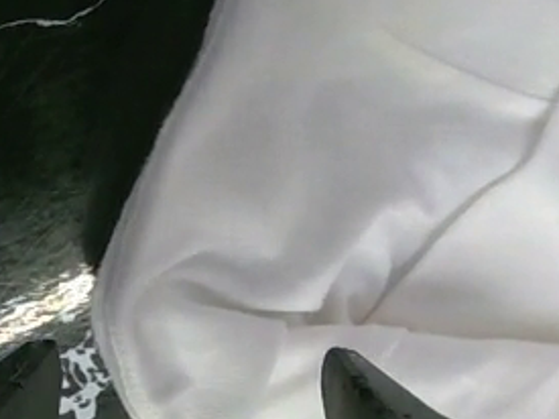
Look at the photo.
Compare the depth of the surface at column 285, row 257 and the surface at column 413, row 275. Which is farther? Answer in JSON.

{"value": "surface at column 413, row 275"}

Tell me the distance between the camera and the surface at column 318, row 131. Report lengths in inches. Round it. Answer in JSON.

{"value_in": 7}

Estimate, in the real 3D scene, the distance from the surface at column 318, row 131 to the surface at column 405, row 41. Report lengths in inches. Round it. Answer in JSON.

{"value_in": 1}

The surface at column 283, row 403 — depth (inches)? Round it. Answer in JSON.

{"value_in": 7}

Depth to the surface at column 405, row 41, please. Report lengths in inches. Round it. Answer in JSON.

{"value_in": 7}

Distance from camera to the surface at column 64, row 159: does it exceed 9 inches? Answer in JSON.

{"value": false}

What's the straight distance from the surface at column 64, row 159 over to the surface at column 283, row 403 (inches)? Round it. Answer in JSON.

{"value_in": 3}

How far are the surface at column 413, row 275 and the surface at column 208, row 165 from each other (inches)? Round it. Answer in JSON.

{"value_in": 3}

